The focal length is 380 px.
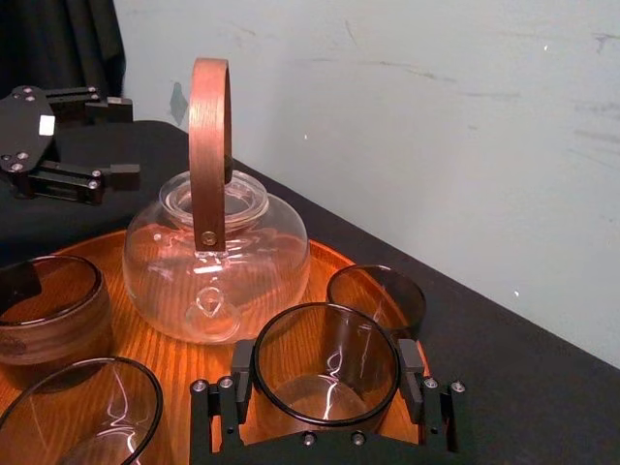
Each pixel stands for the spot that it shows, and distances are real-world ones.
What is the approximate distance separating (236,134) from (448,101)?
0.360 meters

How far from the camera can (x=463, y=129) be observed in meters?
0.342

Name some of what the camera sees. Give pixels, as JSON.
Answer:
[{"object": "glass", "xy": [325, 398]}]

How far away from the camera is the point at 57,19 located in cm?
77.5

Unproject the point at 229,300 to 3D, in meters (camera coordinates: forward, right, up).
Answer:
(0.254, -0.055, -0.041)

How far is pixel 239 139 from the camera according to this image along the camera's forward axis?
1.985ft

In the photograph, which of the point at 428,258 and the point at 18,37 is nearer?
the point at 428,258

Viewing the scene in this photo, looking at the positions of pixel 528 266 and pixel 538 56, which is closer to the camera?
pixel 538 56

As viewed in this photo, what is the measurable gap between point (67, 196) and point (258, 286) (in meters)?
0.141

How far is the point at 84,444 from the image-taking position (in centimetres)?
21.1

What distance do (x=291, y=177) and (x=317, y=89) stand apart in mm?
130

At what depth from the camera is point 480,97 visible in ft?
1.060

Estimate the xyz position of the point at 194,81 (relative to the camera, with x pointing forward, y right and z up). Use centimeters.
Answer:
(21.5, -6.7, 8.9)

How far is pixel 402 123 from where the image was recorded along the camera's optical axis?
1.264 feet

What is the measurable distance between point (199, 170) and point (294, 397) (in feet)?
0.436

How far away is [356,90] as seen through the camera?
0.415 meters

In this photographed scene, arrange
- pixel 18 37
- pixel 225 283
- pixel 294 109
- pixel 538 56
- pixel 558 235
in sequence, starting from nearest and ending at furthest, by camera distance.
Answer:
pixel 225 283 < pixel 538 56 < pixel 558 235 < pixel 294 109 < pixel 18 37

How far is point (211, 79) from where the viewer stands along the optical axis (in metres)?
0.216
